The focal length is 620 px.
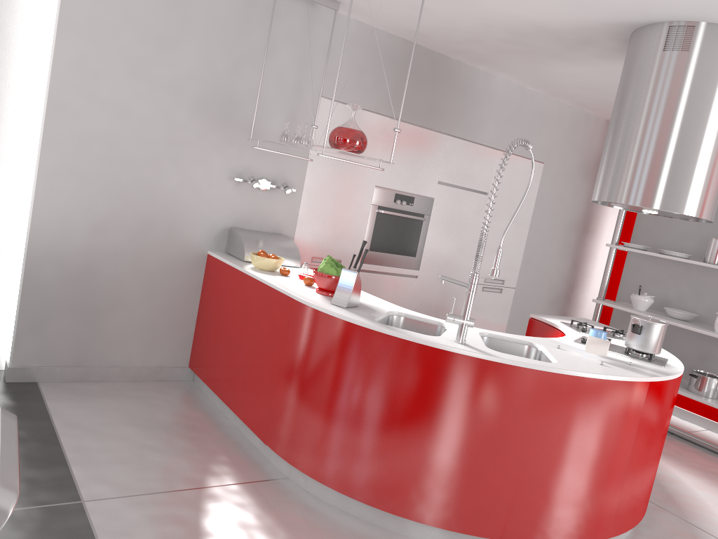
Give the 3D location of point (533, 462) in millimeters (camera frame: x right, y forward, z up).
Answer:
(741, 2644, -818)

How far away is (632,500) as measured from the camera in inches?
116

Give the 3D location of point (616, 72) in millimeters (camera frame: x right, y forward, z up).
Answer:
(1791, 4323, 1367)

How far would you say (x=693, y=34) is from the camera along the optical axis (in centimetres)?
312

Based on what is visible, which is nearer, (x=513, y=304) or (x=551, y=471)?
(x=551, y=471)

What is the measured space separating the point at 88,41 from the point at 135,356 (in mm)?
1878

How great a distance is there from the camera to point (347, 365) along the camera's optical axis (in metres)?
2.79

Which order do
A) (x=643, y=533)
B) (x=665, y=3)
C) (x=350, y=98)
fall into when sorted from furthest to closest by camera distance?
(x=350, y=98) > (x=643, y=533) > (x=665, y=3)

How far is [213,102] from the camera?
3868 mm

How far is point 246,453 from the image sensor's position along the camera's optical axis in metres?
3.23

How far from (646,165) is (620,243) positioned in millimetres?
3376

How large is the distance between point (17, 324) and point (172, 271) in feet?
2.99

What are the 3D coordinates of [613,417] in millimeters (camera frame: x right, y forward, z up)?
(1113, 2723, -646)

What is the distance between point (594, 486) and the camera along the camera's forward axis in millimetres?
2757

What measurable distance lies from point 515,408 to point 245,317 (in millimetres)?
1612

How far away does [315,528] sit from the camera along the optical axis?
2660 millimetres

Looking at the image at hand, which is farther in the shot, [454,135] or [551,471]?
[454,135]

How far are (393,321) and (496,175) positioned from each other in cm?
261

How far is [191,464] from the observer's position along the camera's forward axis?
9.85 ft

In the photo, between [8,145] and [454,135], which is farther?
[454,135]

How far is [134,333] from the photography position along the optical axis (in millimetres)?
3895

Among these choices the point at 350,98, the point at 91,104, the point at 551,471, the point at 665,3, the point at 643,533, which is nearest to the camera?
the point at 551,471

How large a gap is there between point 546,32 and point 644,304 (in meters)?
2.70
